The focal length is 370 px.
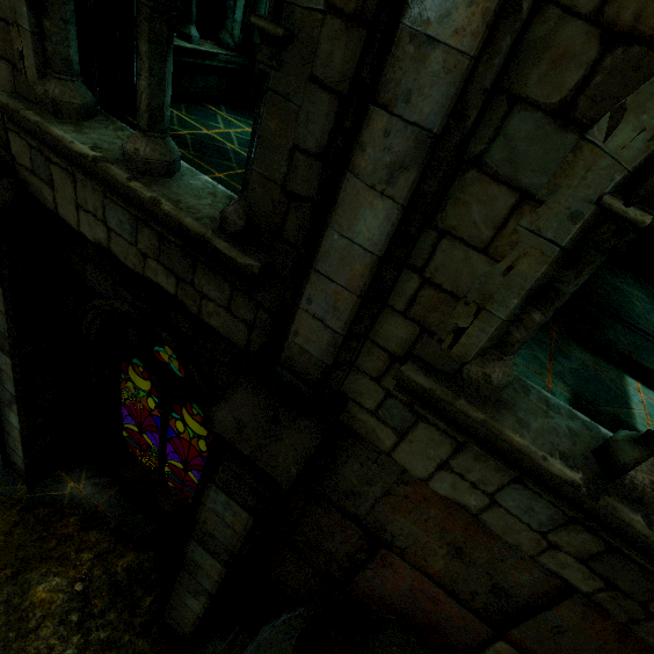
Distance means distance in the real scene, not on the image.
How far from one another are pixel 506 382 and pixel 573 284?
0.67 m

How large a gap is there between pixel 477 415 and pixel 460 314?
1.92 ft

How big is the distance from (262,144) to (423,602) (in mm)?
3825

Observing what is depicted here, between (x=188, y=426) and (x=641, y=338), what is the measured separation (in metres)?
9.04

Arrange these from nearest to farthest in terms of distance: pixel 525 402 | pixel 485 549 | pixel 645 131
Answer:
pixel 645 131 < pixel 525 402 < pixel 485 549

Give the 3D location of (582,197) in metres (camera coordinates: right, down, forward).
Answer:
(1.09, -0.55, 1.54)

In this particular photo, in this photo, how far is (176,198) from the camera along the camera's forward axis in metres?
2.73

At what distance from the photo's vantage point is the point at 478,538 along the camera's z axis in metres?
2.74

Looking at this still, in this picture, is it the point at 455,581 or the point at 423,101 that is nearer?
the point at 423,101

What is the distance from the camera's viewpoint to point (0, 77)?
318cm

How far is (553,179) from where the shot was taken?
1.56 metres

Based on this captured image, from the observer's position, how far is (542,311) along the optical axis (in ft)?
6.13

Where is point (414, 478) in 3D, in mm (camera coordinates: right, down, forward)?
(685, 1177, 2829)

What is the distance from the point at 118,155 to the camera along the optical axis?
2917mm

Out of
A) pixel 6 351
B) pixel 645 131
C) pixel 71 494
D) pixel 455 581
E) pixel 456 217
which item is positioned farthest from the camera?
pixel 71 494

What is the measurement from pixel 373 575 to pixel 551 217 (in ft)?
10.9

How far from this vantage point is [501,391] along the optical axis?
226 centimetres

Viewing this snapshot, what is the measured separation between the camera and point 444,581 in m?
3.01

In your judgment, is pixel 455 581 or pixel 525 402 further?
pixel 455 581

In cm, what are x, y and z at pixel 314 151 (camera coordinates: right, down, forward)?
(-6, -96, 207)

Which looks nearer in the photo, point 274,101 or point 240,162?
point 274,101

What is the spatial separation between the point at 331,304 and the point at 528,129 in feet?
4.29

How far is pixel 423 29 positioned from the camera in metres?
1.46
